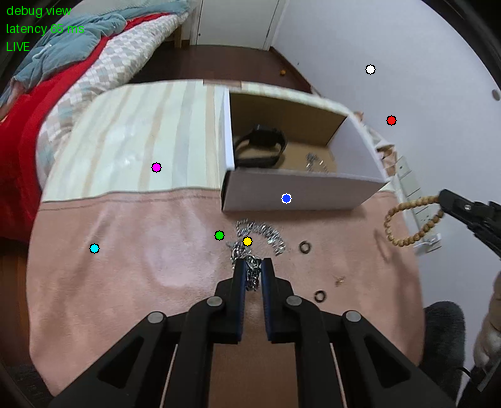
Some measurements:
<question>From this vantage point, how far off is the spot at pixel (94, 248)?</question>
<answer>14.2 cm</answer>
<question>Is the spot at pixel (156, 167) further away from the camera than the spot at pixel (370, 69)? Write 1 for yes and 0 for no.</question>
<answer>0</answer>
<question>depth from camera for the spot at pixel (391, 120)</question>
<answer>66.5 cm</answer>
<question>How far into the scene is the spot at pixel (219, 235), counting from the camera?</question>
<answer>18.2 cm</answer>
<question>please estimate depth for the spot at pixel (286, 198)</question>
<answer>18.3 cm</answer>
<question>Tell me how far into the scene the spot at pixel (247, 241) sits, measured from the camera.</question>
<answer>18.6 cm</answer>
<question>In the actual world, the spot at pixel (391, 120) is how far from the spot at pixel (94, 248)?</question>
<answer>109.4 cm</answer>
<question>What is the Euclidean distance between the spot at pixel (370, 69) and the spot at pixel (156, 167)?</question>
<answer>114.6 cm</answer>
